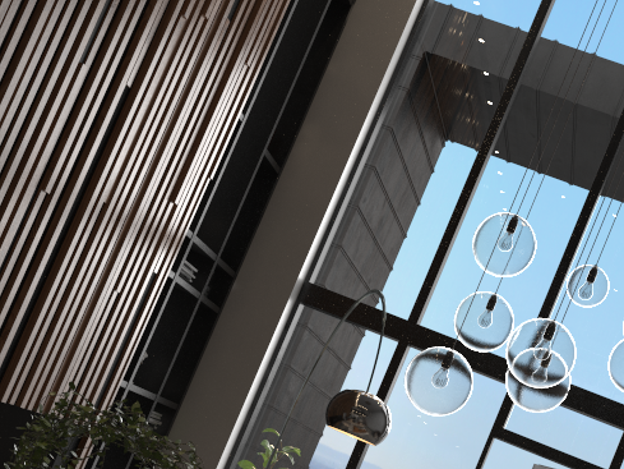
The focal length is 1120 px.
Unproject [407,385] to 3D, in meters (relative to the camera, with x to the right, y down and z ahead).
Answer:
(0.32, 0.51, 3.78)

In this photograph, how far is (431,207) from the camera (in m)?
8.31

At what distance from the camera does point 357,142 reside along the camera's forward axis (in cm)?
833

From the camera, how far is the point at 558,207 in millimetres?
8110

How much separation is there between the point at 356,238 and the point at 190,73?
253 centimetres

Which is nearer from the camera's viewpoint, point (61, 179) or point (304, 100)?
point (61, 179)

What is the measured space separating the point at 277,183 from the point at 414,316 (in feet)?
4.54

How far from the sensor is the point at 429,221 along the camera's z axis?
326 inches

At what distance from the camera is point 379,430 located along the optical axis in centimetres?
513

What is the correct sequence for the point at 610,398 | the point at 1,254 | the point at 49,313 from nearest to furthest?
the point at 1,254 → the point at 49,313 → the point at 610,398

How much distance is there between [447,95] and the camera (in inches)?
336

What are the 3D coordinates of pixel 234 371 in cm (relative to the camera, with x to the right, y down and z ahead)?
(-56, 97, 798)

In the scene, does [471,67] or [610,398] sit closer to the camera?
[610,398]

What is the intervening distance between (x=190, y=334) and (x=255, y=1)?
2.52 meters

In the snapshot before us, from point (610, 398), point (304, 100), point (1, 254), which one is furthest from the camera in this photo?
point (304, 100)

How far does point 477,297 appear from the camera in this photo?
4.37m

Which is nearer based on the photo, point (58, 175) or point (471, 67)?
point (58, 175)

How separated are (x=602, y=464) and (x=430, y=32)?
11.4ft

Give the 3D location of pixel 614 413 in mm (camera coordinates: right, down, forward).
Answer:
(2083, 1210, 7493)

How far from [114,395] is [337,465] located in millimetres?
2021

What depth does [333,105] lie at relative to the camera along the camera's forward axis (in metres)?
8.41

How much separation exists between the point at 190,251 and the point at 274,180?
92 centimetres

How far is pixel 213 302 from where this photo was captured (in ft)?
26.7
